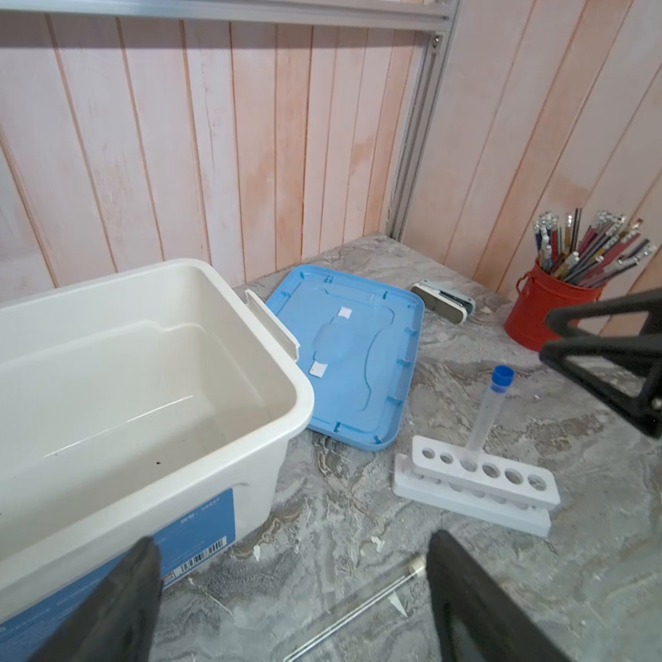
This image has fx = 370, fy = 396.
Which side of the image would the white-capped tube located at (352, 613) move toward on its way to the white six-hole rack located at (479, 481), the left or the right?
Right.
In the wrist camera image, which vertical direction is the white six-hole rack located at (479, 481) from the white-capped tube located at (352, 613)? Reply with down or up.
Up.
